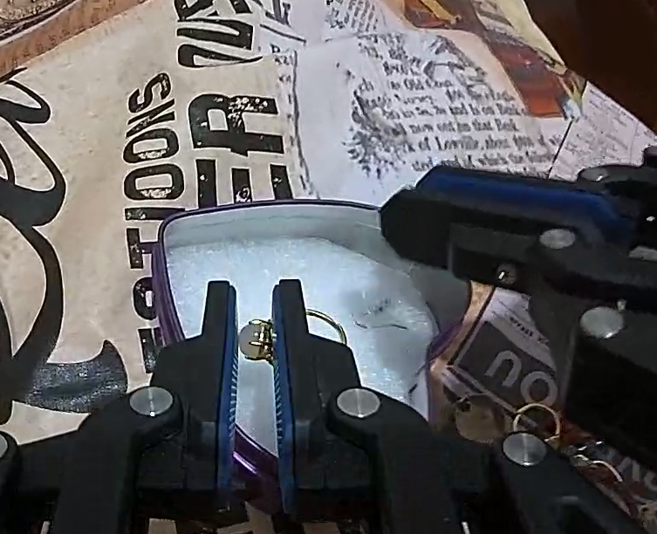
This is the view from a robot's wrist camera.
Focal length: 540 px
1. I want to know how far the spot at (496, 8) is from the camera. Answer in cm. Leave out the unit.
53.7
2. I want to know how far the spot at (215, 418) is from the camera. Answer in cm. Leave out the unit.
8.2
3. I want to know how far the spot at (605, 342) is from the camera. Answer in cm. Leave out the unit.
7.3
